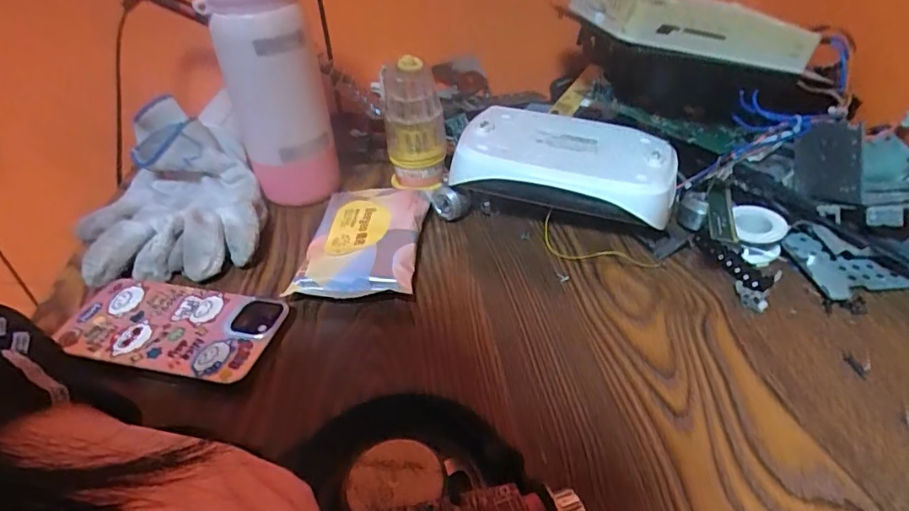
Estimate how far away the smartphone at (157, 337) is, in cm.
36.2
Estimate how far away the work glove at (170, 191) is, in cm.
45.4
